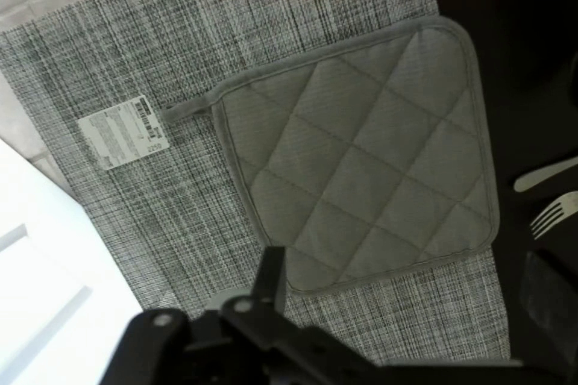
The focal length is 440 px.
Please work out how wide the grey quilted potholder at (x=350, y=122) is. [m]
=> ~0.209 m
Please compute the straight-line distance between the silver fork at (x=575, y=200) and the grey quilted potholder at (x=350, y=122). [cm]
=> ~21.1 cm
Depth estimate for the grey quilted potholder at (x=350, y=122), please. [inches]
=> ~14.1 in
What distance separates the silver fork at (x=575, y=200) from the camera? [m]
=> ~0.388 m
